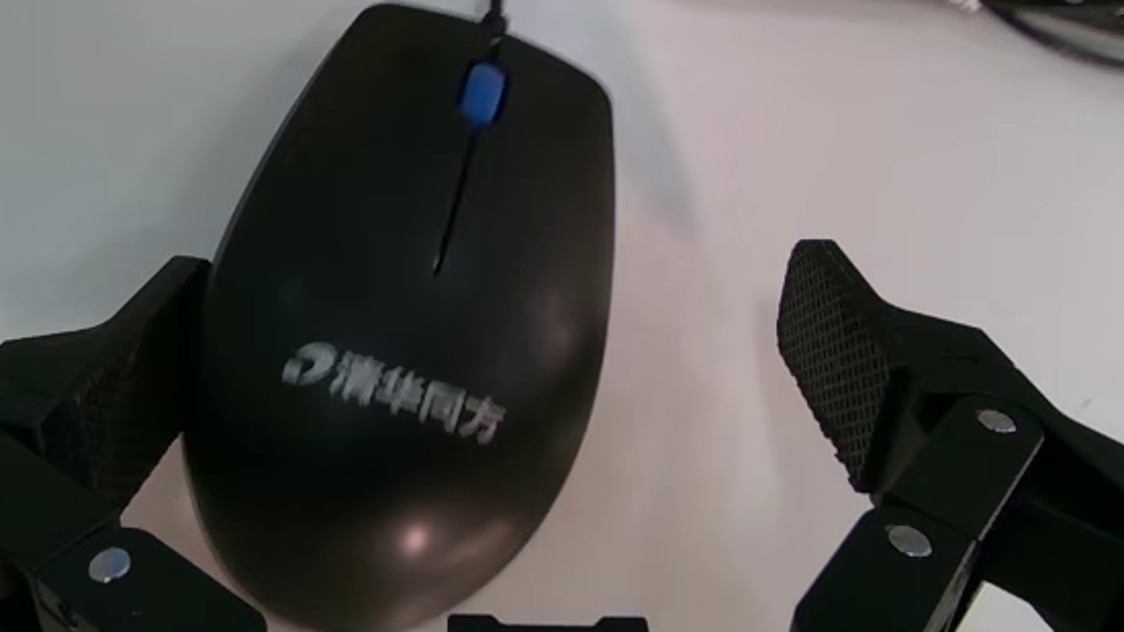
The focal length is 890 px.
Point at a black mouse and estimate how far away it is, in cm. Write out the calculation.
Location: (409, 279)
Opposite edges: (208, 291), (601, 357)
Apparent span = √((601 - 208)² + (357 - 291)²) = 399 px
Real span ≈ 6.2 cm
Distance from the camera = focal length × real span / apparent span = 890 × 6.2 / 399 = 13.8 cm
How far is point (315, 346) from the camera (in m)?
0.13
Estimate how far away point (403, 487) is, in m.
0.12
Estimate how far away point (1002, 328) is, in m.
0.20
